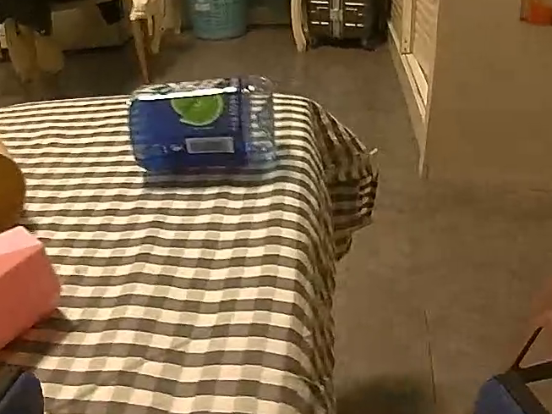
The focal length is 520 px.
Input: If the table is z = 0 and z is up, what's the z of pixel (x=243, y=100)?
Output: around 2.2 inches
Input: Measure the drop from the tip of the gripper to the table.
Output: around 3.7 inches
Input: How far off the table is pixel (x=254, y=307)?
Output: around 0.0 inches
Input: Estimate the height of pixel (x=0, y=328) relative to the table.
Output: around 0.9 inches
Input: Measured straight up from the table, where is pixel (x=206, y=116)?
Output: around 1.9 inches
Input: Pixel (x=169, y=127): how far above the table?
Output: around 1.6 inches
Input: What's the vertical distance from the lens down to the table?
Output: around 7.8 inches
